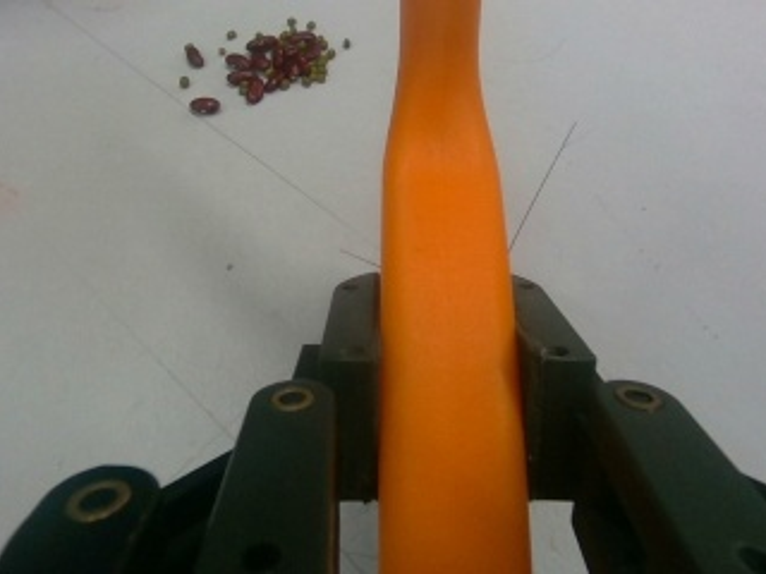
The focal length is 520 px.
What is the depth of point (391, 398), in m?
0.082
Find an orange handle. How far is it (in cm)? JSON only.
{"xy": [453, 496], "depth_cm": 7.4}
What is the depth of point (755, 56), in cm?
28.5
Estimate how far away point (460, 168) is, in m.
0.105
